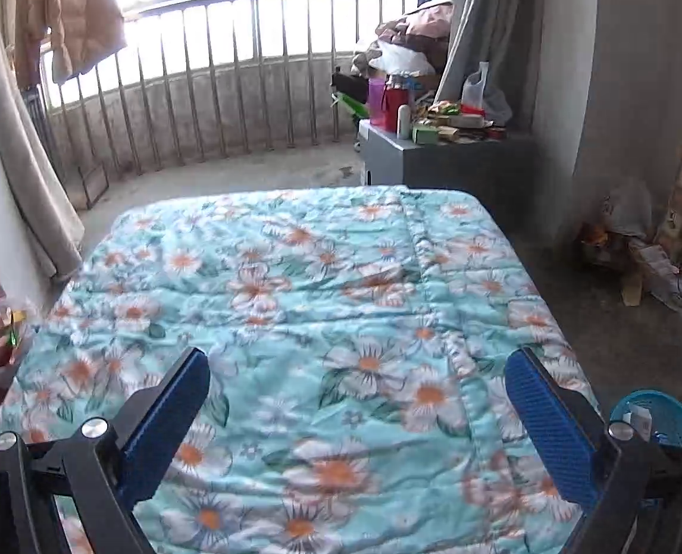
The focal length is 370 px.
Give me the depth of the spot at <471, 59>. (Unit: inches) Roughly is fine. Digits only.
45
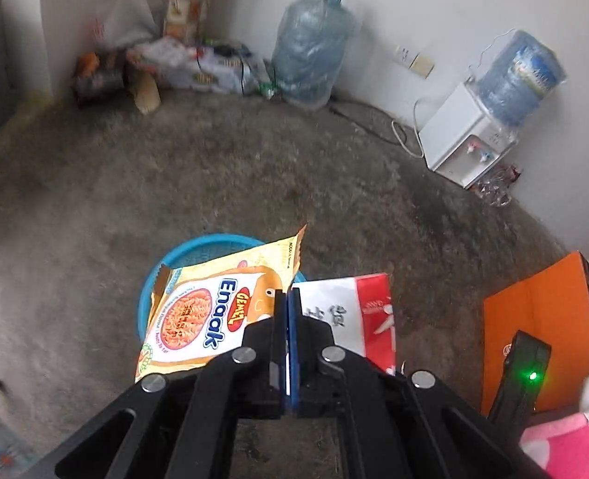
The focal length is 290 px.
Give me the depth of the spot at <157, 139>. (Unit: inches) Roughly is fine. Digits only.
27
